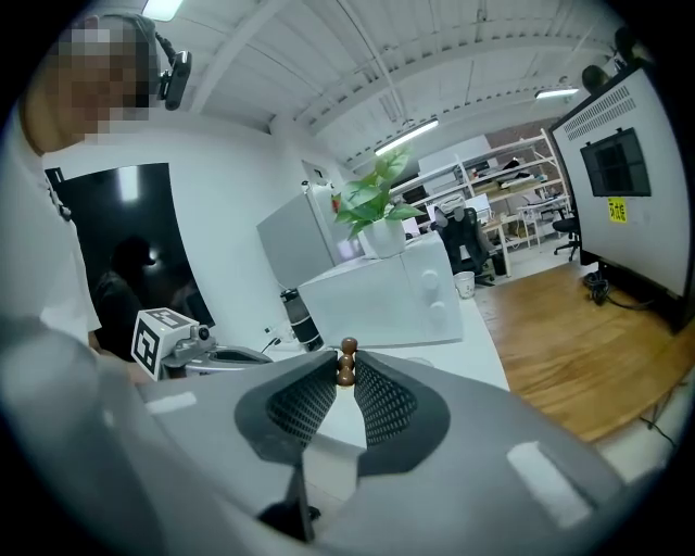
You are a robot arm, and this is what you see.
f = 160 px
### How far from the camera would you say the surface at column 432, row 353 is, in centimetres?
about 36.3 centimetres

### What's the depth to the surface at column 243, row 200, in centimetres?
about 110.2 centimetres

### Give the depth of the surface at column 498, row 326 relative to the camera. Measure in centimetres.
about 34.5 centimetres

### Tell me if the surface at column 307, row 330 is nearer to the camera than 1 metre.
yes

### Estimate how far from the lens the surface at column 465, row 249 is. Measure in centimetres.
about 162.6 centimetres

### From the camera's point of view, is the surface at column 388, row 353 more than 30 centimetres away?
yes

